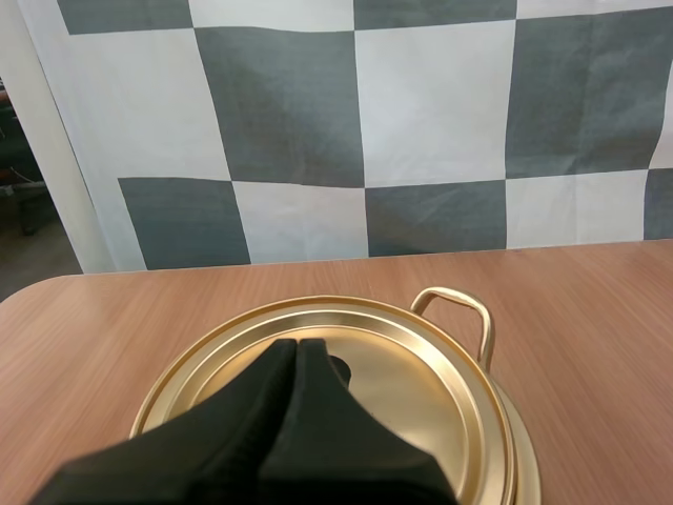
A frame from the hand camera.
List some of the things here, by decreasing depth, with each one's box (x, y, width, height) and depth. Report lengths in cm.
checkered cloth: [20, 0, 653, 269]; 45.3 cm
gold pot lid: [131, 288, 410, 217]; 21.6 cm

